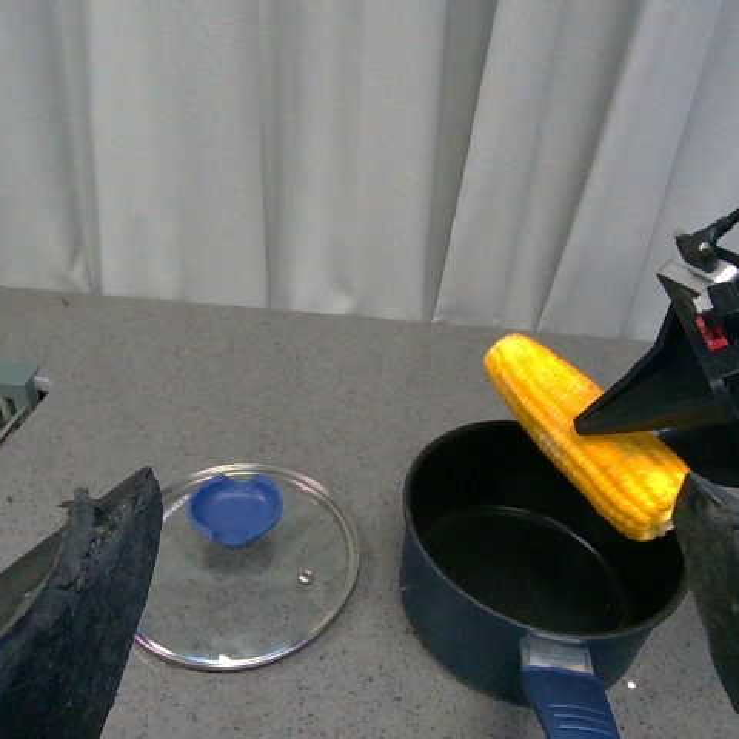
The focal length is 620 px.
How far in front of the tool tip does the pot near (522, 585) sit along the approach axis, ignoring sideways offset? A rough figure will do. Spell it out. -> Eight inches.
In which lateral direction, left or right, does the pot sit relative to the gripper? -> Right.
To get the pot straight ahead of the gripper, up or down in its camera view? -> Down.
